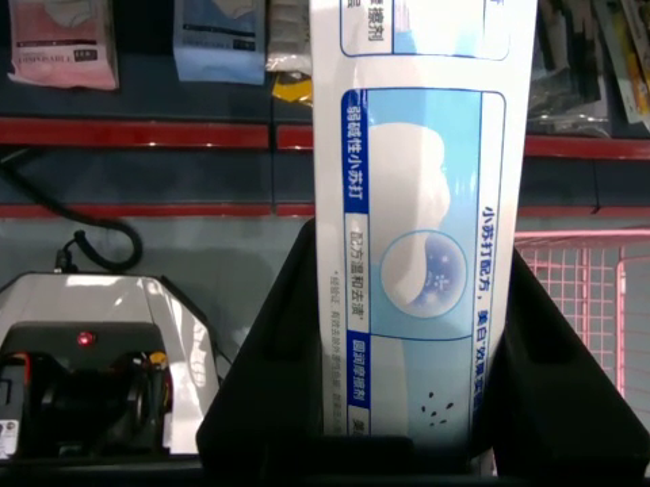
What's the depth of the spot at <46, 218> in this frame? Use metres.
1.098 m
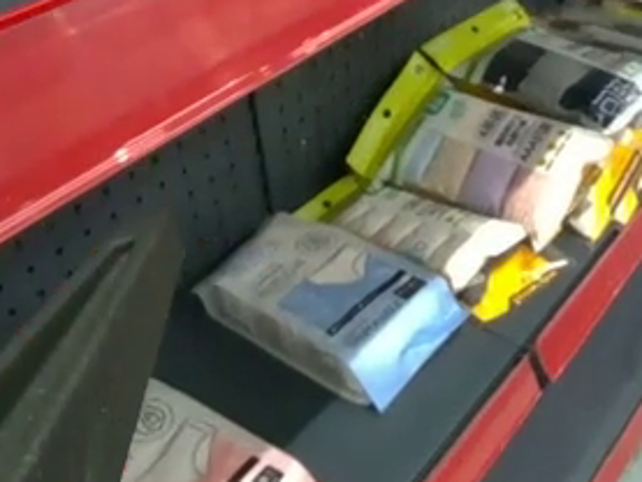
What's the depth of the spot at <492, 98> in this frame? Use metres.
0.781 m
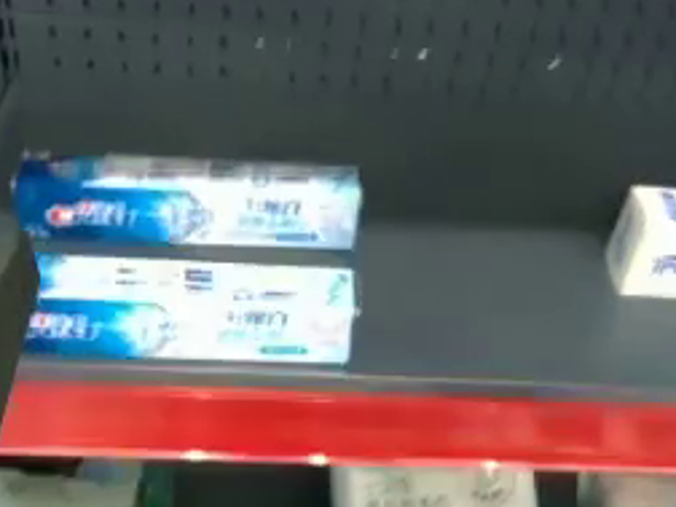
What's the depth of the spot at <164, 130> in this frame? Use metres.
0.613 m
